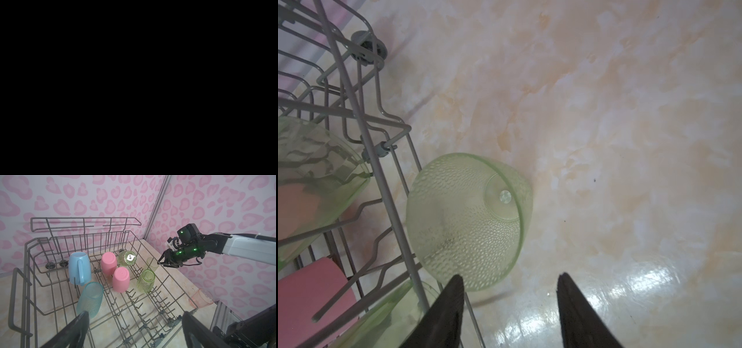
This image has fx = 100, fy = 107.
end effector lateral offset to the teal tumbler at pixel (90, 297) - 12.4 centimetres left.
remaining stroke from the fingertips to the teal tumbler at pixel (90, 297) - 14.9 centimetres.
